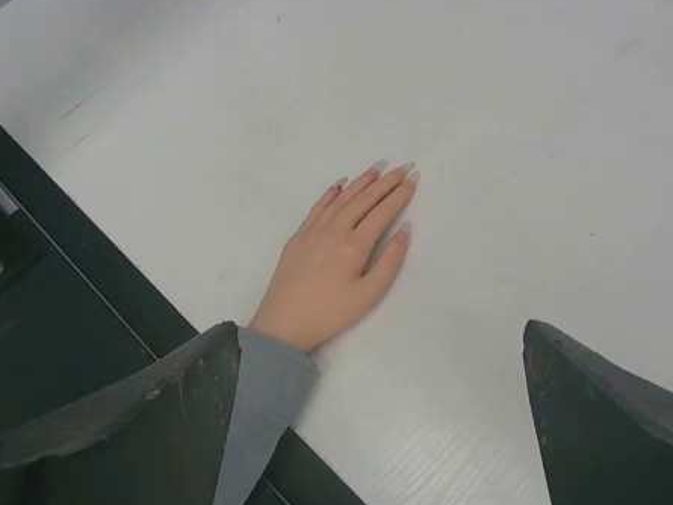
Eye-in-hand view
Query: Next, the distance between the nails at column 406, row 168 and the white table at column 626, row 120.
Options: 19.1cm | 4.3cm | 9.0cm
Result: 19.1cm
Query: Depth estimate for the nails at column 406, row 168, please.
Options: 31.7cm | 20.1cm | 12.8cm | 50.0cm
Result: 50.0cm
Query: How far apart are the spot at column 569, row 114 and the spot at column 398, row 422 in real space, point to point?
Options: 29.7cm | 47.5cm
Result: 29.7cm
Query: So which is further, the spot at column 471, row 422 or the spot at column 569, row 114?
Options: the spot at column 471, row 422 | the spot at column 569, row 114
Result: the spot at column 569, row 114
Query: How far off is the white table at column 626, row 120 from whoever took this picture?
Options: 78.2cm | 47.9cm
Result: 47.9cm
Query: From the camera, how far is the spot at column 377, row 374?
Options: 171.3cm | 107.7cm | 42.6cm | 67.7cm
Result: 42.6cm
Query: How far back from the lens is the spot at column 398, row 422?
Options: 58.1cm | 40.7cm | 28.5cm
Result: 40.7cm
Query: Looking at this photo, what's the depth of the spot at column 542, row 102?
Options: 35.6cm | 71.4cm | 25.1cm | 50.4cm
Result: 50.4cm
